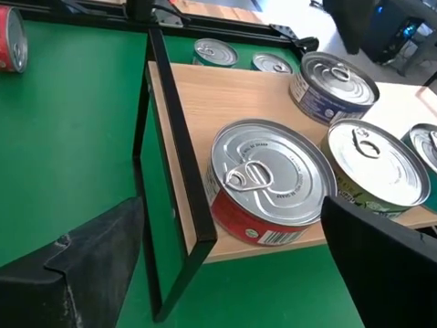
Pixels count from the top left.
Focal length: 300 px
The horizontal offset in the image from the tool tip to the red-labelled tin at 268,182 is 1.0 in right.
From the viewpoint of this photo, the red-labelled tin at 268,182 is 7.2 in away.
